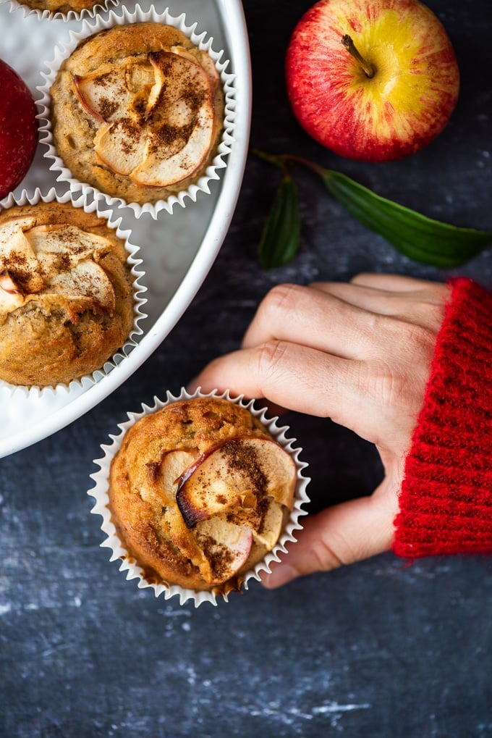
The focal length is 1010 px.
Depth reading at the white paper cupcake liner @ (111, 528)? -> 13.5 inches
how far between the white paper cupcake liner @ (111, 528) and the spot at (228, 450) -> 2.0 inches
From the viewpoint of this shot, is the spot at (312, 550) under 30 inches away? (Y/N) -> Y
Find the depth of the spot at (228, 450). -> 12.8 inches
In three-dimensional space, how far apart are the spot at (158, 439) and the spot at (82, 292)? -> 2.1 inches
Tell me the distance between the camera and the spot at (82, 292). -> 12.5 inches
